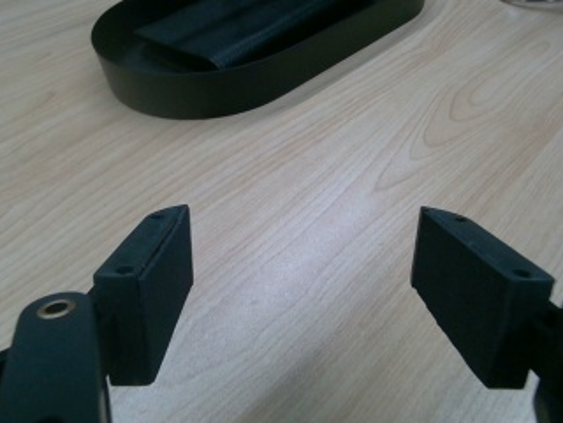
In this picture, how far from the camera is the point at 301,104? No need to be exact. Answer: 24 centimeters
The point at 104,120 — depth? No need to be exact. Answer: 24 centimeters
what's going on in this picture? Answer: an open black gripper is over a light wood-grain surface, with a black oval tray holding something dark near the top and a bit of something shiny at the top right corner.
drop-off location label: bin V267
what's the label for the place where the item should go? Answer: it should go to bin V267.
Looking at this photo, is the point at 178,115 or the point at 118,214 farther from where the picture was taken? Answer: the point at 178,115
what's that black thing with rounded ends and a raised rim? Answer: a black oval tray
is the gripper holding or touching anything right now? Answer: no, its jaws are open with nothing between them.
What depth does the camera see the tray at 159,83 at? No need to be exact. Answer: 22 centimeters
